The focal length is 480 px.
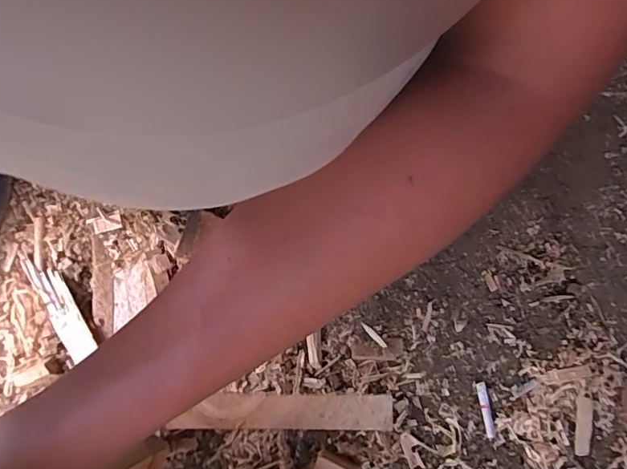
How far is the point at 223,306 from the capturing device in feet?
0.574

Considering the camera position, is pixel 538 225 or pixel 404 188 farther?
pixel 538 225

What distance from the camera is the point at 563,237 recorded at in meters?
0.451

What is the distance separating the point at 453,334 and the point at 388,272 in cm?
30.1

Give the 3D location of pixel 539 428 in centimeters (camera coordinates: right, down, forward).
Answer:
(19.9, 17.2, 40.9)

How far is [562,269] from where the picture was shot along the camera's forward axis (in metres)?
0.441

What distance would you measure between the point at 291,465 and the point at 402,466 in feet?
0.317

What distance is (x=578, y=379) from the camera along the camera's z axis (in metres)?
0.414

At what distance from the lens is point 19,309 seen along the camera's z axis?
0.469 m

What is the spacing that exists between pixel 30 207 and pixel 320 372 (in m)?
0.336

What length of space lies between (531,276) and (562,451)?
6.07 inches

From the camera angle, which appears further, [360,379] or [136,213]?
[136,213]

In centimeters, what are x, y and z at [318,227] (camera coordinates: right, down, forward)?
(0.2, -0.3, 17.1)

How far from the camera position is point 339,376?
0.429 m

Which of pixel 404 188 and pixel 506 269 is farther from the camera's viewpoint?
pixel 506 269

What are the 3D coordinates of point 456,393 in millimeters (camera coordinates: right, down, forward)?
(131, 146, 429)

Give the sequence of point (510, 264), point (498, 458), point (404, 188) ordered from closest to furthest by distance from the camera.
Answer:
point (404, 188) → point (498, 458) → point (510, 264)

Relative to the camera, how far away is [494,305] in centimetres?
45.0

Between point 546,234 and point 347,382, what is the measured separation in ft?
0.779

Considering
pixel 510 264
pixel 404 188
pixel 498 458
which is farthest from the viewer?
pixel 510 264

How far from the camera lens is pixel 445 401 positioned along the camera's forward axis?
427mm

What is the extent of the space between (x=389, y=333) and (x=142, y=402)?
29.9 centimetres

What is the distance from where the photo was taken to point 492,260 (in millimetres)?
459
